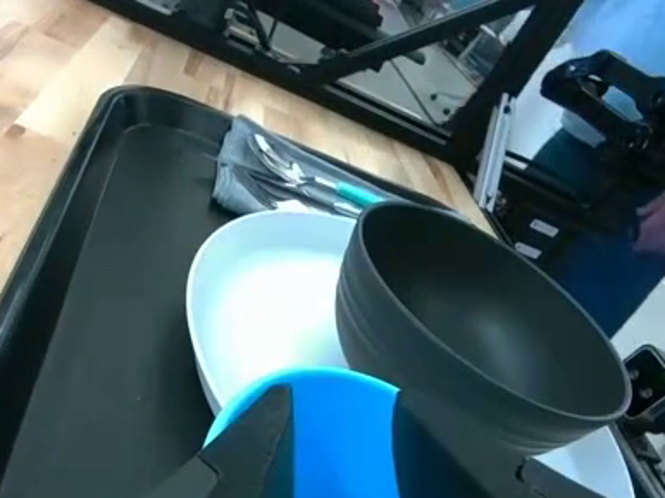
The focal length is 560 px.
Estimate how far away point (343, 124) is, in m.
0.62
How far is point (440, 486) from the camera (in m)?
0.08
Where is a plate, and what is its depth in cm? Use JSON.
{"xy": [267, 261], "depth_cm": 33.6}
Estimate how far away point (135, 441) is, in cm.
21.4
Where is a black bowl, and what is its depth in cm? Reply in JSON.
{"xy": [459, 323], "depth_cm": 32.0}
